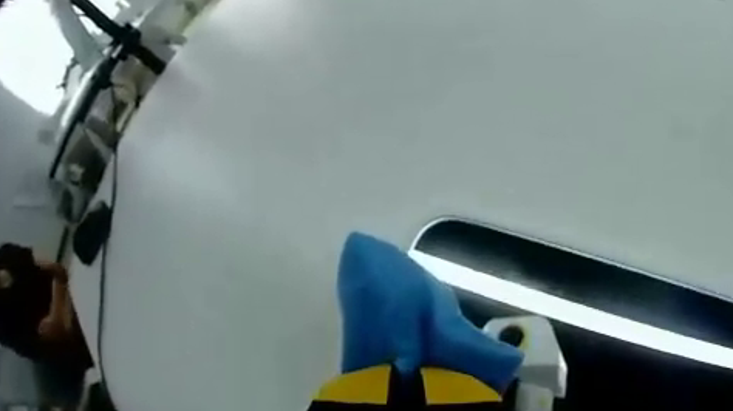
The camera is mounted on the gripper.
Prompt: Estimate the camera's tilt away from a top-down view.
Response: 34 degrees

